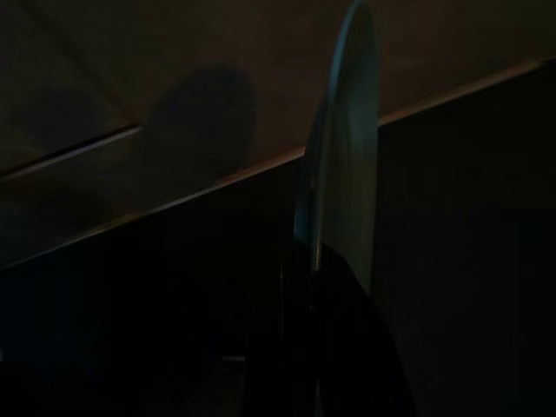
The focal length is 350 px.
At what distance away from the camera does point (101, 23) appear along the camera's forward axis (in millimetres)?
249

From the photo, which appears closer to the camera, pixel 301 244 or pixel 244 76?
pixel 301 244

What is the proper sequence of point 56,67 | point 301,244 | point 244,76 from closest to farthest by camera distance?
1. point 301,244
2. point 56,67
3. point 244,76

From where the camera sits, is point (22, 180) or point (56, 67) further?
point (22, 180)

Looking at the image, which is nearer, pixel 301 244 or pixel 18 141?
pixel 301 244

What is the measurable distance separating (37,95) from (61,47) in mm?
56

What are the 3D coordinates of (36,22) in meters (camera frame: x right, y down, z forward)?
(-0.162, -0.121, 0.231)

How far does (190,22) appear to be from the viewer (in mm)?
277

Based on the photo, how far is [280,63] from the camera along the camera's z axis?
361 mm

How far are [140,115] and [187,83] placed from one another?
0.062m

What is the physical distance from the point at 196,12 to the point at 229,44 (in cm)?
4.8

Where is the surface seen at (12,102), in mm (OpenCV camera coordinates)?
(-218, -83, 282)

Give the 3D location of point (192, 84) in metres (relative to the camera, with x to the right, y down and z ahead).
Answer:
(-0.087, -0.118, 0.344)

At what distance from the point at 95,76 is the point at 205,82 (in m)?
0.100

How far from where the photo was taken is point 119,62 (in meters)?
0.287

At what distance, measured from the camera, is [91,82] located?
29.5 cm

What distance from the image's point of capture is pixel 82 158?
391 millimetres

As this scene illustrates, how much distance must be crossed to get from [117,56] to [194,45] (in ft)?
0.206

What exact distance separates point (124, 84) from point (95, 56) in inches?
1.60

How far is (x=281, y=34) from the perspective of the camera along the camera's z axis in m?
0.325

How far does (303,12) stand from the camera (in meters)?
0.313

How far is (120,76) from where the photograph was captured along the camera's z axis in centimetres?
30.0

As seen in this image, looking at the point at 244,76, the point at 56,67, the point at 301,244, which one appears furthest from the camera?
the point at 244,76
